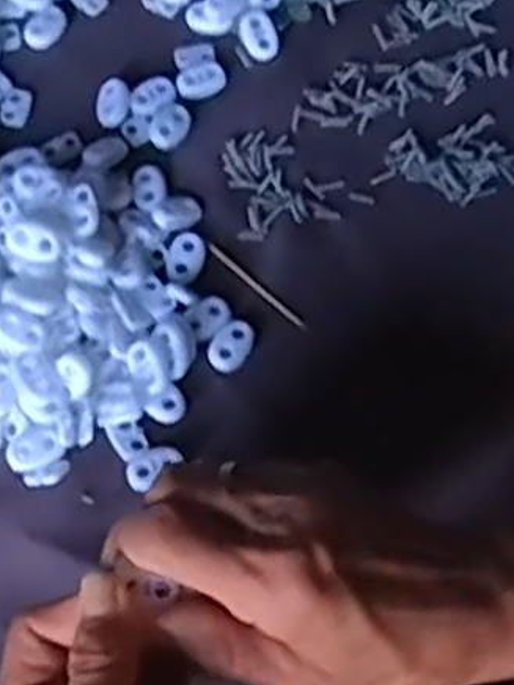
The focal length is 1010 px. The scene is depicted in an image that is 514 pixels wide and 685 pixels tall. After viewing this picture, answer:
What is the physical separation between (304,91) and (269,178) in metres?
0.05

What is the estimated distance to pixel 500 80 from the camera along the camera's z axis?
47.4 cm

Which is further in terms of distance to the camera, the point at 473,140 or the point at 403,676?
the point at 473,140

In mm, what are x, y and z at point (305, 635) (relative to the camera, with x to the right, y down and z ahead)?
(14, 86, 292)

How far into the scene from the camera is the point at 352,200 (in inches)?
17.47

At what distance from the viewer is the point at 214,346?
1.353 ft

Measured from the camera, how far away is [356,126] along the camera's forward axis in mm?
462

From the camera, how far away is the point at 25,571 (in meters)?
0.38

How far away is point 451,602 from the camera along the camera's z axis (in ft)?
1.00

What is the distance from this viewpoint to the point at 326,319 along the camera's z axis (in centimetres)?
42.3

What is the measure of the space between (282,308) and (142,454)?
0.09 m

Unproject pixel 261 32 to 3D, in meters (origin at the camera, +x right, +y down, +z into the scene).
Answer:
(0.002, -0.143, 0.478)

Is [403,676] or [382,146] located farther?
[382,146]

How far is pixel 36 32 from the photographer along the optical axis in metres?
0.48

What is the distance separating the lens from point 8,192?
0.42 metres

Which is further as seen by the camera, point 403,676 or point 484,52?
point 484,52

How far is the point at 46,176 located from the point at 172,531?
188 mm

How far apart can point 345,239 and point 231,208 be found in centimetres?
5.1

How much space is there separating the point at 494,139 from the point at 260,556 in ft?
0.82

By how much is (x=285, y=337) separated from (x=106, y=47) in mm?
169

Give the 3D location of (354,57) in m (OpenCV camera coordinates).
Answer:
(0.045, -0.132, 0.478)
